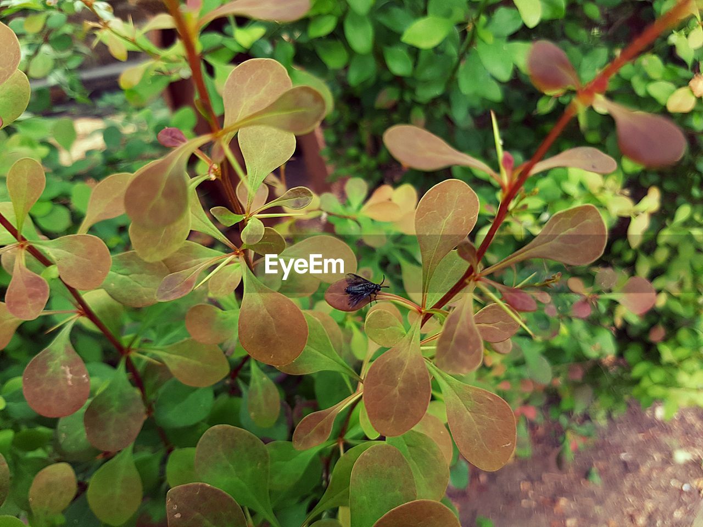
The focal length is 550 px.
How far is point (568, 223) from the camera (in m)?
0.113
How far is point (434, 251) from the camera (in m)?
0.122
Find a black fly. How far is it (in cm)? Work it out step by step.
Location: (361, 288)
Endpoints: (344, 290), (389, 286)
Apparent span = √((389 - 344)² + (290 - 286)²) = 45 px
Real span ≈ 1.0 cm
Depth = focal length × real span / apparent span = 550 × 1.0 / 45 = 12.2 cm
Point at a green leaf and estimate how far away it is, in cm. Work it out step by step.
Location: (397, 386)
Endpoints: (387, 434), (416, 323)
Apparent span = √((416 - 387)² + (434 - 323)²) = 115 px
Real span ≈ 2.4 cm
Depth = focal length × real span / apparent span = 550 × 2.4 / 115 = 11.5 cm
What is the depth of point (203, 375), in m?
0.158
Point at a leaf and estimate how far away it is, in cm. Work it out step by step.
Location: (564, 240)
Endpoints: (484, 270), (604, 224)
Apparent span = √((604 - 484)² + (270 - 224)²) = 129 px
Real span ≈ 2.6 cm
Depth = focal length × real span / apparent span = 550 × 2.6 / 129 = 11.1 cm
